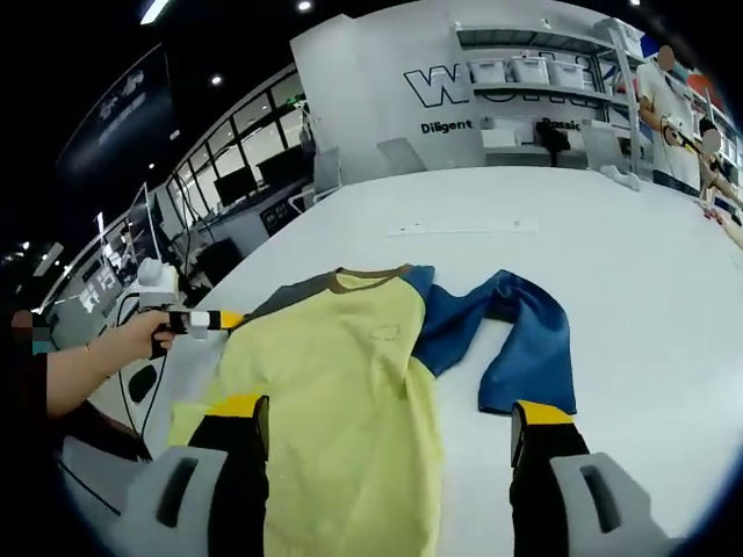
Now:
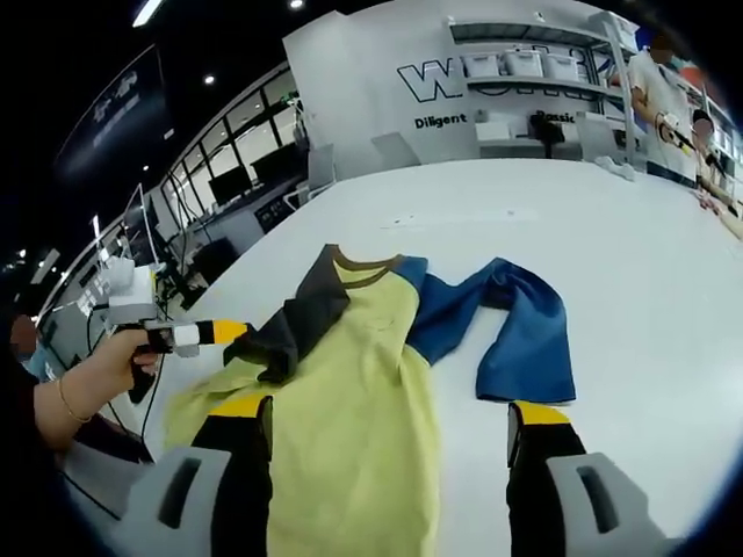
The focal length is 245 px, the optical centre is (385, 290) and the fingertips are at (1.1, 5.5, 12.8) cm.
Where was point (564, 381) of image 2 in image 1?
[566, 395]
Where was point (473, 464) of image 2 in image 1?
[475, 475]
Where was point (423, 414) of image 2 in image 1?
[427, 426]
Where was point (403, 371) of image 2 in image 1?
[408, 383]
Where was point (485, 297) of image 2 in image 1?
[490, 310]
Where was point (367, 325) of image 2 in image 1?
[373, 334]
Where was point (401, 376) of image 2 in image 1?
[406, 388]
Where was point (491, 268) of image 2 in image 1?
[496, 281]
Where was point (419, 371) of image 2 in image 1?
[424, 384]
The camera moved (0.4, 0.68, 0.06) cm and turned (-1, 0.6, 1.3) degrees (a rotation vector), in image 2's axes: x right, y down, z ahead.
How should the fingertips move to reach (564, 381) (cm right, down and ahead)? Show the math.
In image 1: (566, 395)
Lens distortion: too large to triangulate
Depth ≈ 15.6 cm
Right of the camera ≈ 15.3 cm
Down from the camera ≈ 7.7 cm
From the fingertips = (right, down, depth) - fingertips = (15.3, 7.7, 15.6) - (1.1, 5.5, 12.8) = (14.2, 2.2, 2.8) cm
Is that point where the fingertips would close? no
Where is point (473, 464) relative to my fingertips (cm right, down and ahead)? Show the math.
In image 1: (475, 475)
Lens distortion: too large to triangulate
Depth ≈ 13.6 cm
Right of the camera ≈ 6.4 cm
Down from the camera ≈ 12.6 cm
From the fingertips = (right, down, depth) - fingertips = (6.4, 12.6, 13.6) - (1.1, 5.5, 12.8) = (5.3, 7.1, 0.8) cm
Is that point where the fingertips would close? no
